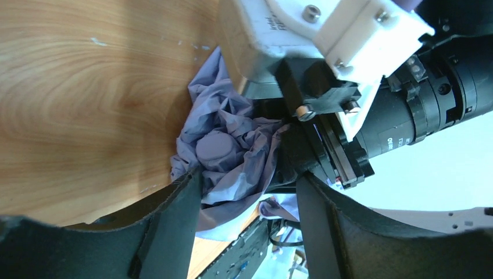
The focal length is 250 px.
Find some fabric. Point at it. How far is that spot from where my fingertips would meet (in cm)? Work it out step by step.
Where the fingertips would meet: pixel (248, 171), depth ~ 14.9 cm
Fabric: pixel (228, 142), depth ~ 14.5 cm
Forward = object depth - fingertip depth = 14.5 - 14.9 = -0.4 cm
Right of the fingertips ~ -1.1 cm
Down from the fingertips ~ -1.7 cm
Total distance = sqrt(forward**2 + right**2 + down**2) = sqrt((-0.4)**2 + (-1.1)**2 + (-1.7)**2) = 2.1 cm
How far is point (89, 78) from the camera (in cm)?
10.8
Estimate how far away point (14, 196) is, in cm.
9.3
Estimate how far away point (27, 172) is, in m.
0.10
